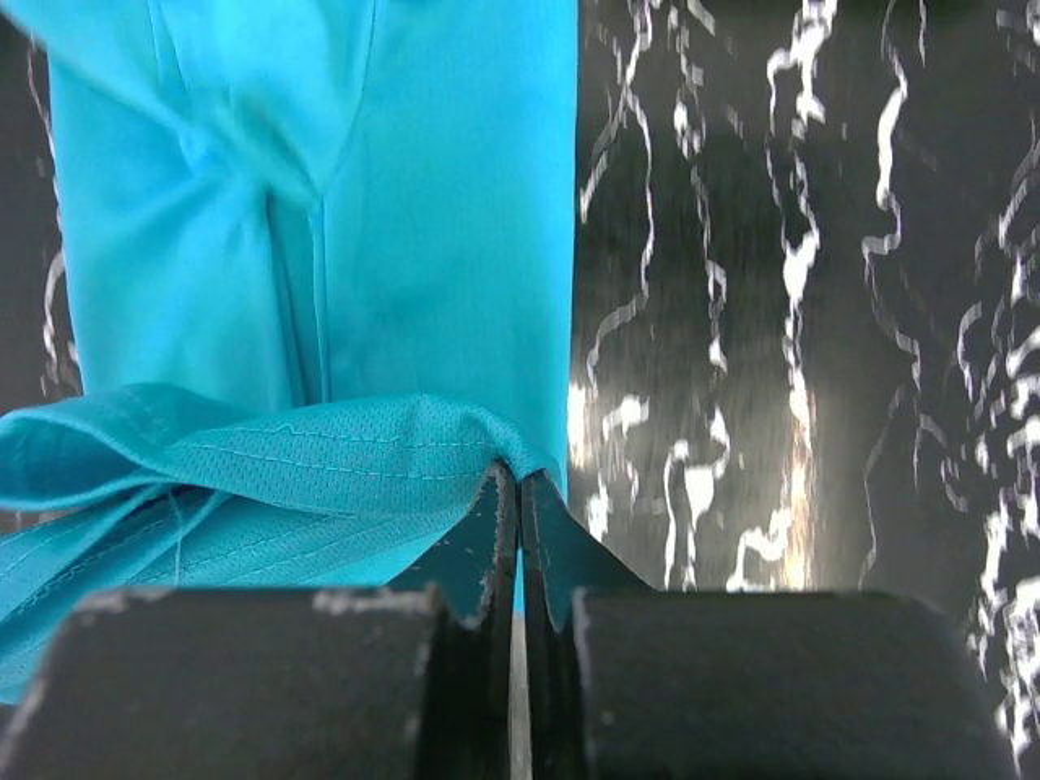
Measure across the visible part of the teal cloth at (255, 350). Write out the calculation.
Real size ≈ 21.4 cm
Edges: (78, 350), (567, 350)
Size in the image = 567 - 78 = 489 px
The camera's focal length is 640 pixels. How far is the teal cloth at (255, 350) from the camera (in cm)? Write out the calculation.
Distance = focal length * real size / size in the image = 640 * 21.4 / 489 = 28.0 cm
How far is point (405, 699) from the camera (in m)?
0.035
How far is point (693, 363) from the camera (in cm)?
28.8
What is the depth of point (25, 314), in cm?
28.1
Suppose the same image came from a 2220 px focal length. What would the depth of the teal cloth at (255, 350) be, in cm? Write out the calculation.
Distance = focal length * real size / size in the image = 2220 * 21.4 / 489 = 97.2 cm
